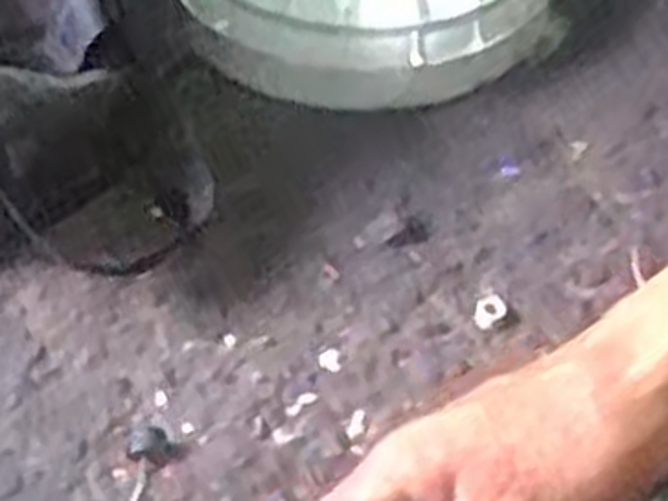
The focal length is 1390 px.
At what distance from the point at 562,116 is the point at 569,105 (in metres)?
0.017

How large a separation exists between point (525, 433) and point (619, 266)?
53.6 centimetres

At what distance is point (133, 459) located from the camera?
78.8cm

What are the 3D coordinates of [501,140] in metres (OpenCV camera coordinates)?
(0.118, -0.078, 1.011)

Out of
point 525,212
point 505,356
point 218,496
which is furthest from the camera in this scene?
point 525,212

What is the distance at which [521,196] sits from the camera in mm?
972

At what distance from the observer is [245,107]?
0.987 m

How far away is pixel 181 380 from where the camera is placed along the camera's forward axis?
83.2 centimetres

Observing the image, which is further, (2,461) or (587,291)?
(587,291)

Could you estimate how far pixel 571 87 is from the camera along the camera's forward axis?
1.071 m

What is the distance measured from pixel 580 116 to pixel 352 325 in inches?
10.87

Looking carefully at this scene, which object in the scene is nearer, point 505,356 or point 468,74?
point 505,356

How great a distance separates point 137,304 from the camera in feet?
2.874

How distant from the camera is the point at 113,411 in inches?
32.05

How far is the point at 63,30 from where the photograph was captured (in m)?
0.844

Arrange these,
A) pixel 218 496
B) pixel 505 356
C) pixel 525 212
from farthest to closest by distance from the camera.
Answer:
pixel 525 212 → pixel 505 356 → pixel 218 496

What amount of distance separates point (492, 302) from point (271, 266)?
143 millimetres

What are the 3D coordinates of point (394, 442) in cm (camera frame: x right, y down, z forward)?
(1.8, 5.9, 42.8)

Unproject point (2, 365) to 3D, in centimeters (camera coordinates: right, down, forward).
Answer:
(-20.1, 7.0, 83.1)

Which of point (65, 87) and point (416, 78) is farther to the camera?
point (416, 78)

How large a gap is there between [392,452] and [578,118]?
2.147 ft

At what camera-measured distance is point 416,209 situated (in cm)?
95.3

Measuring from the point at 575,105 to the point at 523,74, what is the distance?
0.150 ft
